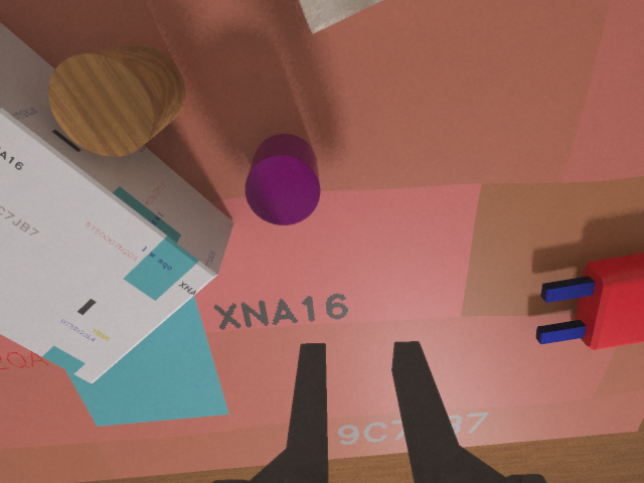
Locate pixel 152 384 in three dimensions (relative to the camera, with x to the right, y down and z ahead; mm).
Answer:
(-75, 64, 178)

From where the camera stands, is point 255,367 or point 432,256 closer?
point 432,256

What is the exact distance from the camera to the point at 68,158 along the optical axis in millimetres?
94

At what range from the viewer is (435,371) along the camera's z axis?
182 mm

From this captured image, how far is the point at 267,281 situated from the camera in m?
0.15

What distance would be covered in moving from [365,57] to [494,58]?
0.04 meters

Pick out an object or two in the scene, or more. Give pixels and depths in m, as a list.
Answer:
- cylinder (283, 180): 0.110 m
- box (90, 232): 0.103 m
- plug (601, 304): 0.149 m

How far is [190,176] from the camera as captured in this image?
131 millimetres

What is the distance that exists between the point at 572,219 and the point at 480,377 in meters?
0.08

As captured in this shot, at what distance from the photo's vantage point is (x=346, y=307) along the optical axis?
0.16 m

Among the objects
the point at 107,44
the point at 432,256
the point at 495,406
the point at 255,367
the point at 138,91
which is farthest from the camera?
the point at 495,406

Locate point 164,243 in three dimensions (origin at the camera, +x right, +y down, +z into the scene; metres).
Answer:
(-0.041, 0.000, 0.105)

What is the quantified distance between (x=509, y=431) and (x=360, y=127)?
17.7 cm

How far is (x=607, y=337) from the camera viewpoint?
0.512 ft

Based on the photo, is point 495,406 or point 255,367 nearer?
point 255,367

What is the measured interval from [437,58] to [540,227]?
7.4 cm

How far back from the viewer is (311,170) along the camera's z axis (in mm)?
109

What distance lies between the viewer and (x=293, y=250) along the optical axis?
0.15 m
